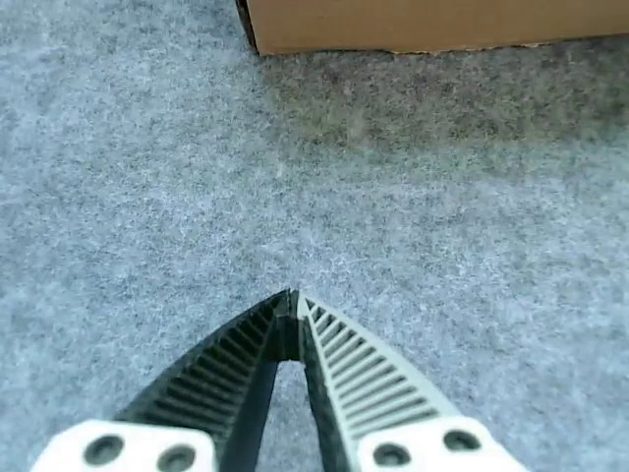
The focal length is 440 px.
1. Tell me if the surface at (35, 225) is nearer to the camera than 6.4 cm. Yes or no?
No
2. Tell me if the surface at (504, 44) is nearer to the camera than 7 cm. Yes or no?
No
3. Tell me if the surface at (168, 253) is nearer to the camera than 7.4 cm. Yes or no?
No
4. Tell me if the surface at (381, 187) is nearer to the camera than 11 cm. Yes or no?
No
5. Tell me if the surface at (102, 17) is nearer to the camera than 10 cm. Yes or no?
No
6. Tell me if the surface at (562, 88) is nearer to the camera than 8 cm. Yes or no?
No
